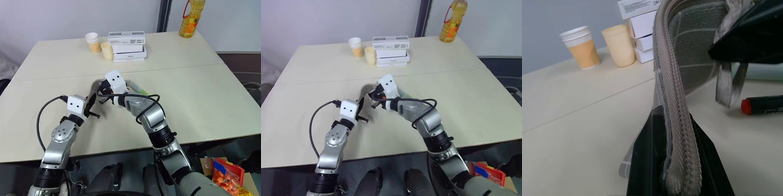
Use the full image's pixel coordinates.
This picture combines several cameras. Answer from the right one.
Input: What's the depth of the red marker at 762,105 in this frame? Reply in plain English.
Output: The z-distance from the camera to the red marker at 762,105 is 16.3 cm.
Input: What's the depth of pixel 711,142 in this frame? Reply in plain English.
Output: The z-distance from the camera to pixel 711,142 is 6.5 cm.
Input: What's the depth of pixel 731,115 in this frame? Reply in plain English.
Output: The z-distance from the camera to pixel 731,115 is 17.6 cm.
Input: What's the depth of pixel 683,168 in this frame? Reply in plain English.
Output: The z-distance from the camera to pixel 683,168 is 5.4 cm.
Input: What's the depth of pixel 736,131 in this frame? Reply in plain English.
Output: The z-distance from the camera to pixel 736,131 is 15.6 cm.
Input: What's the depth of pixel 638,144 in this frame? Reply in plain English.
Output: The z-distance from the camera to pixel 638,144 is 6.5 cm.
